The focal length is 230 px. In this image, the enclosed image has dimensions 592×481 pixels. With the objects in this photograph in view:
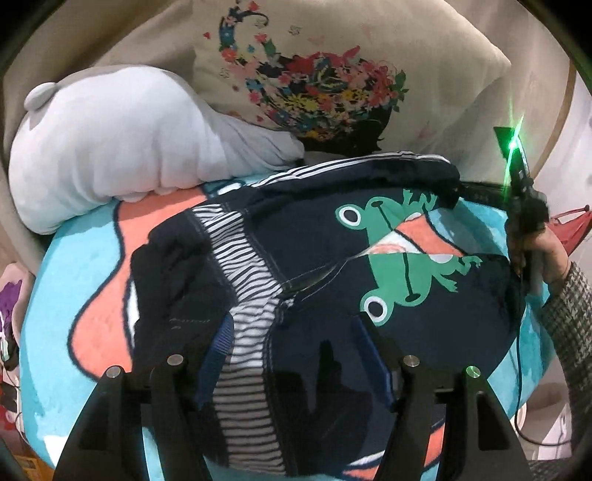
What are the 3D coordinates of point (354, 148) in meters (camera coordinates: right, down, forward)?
(0.074, -0.128, 0.248)

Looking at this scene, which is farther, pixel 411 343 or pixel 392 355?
pixel 411 343

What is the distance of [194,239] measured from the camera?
186mm

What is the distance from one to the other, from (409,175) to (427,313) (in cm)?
16.2

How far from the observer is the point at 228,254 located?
7.70 inches

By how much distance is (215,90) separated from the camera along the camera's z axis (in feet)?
0.637

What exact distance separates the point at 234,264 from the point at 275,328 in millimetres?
67

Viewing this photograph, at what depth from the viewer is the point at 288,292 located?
0.180m

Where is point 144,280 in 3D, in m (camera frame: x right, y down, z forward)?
(-0.131, 0.023, 0.168)

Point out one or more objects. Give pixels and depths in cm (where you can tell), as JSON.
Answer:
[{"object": "floral cushion", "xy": [332, 81], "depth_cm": 16.3}, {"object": "turquoise fleece blanket", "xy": [66, 281]}, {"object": "white plush pillow", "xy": [110, 144]}, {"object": "navy pants", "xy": [318, 266], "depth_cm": 19.9}]

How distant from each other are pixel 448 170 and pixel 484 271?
0.471 feet

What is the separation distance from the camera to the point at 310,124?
0.218m

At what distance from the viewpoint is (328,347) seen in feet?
0.500

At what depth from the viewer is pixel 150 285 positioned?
0.167m

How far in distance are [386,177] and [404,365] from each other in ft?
0.734

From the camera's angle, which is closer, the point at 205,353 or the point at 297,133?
the point at 205,353

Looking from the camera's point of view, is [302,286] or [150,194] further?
[150,194]

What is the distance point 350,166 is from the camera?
0.233m
